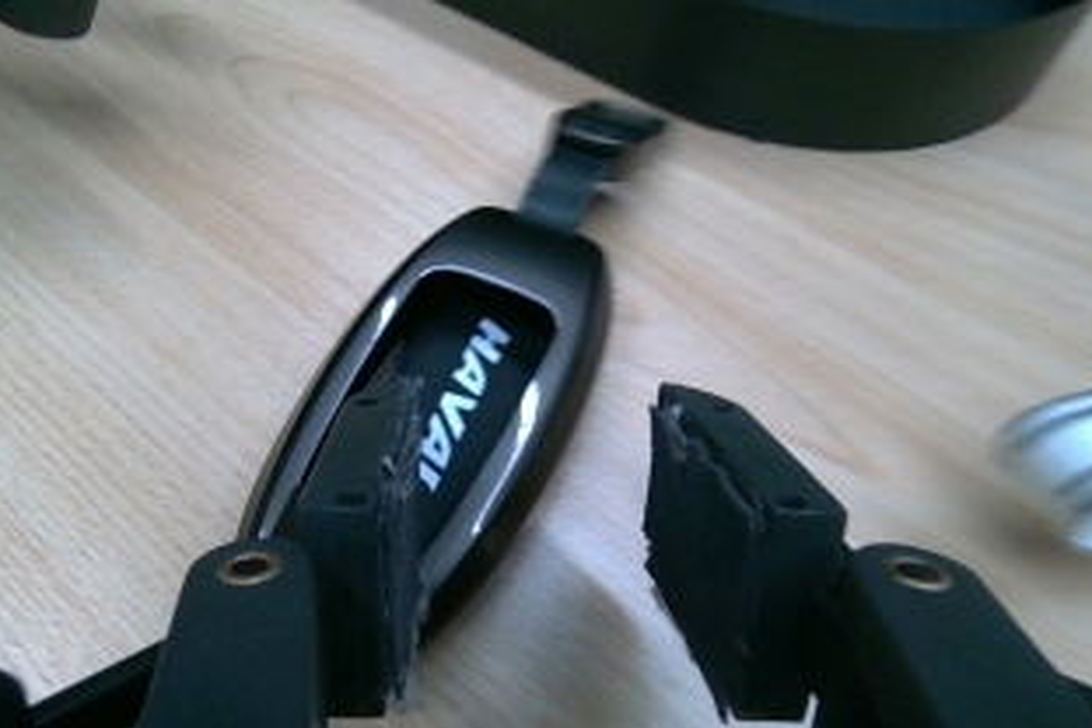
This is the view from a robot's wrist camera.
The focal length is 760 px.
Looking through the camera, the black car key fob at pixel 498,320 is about 12.9 centimetres away.
